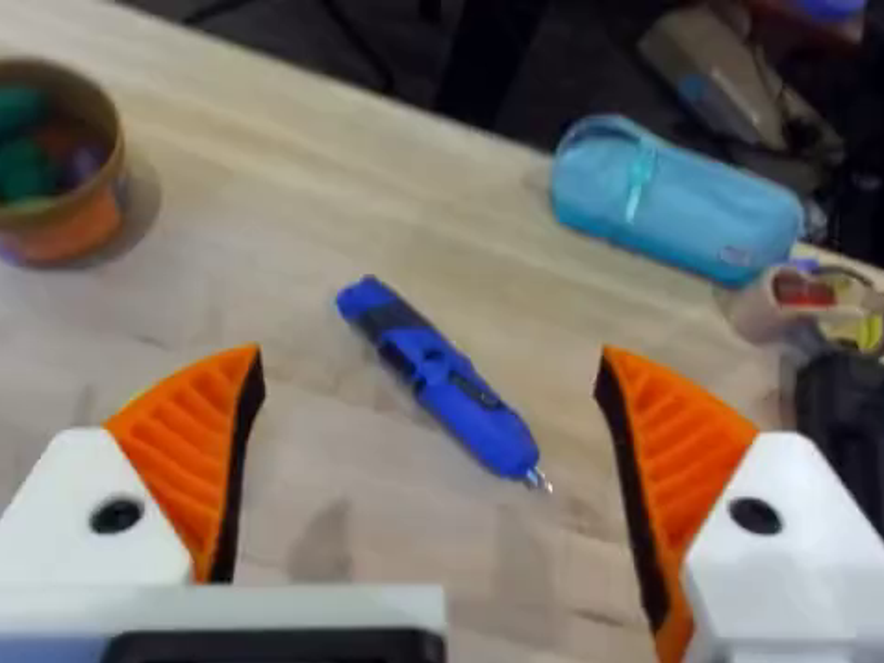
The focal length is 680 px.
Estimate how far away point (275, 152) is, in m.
0.62
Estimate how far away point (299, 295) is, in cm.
57.1
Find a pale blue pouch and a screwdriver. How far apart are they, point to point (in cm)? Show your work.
Pale blue pouch: at (671, 200), depth: about 60.7 cm
Screwdriver: at (440, 382), depth: about 50.6 cm
Gap across the image: about 26.1 cm
Depth gap = 60.7 - 50.6 = 10.1 cm
Total distance = sqrt(gap across the image^2 + depth gap^2) = sqrt(26.1^2 + 10.1^2) = 28.0 cm
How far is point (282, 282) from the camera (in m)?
0.57
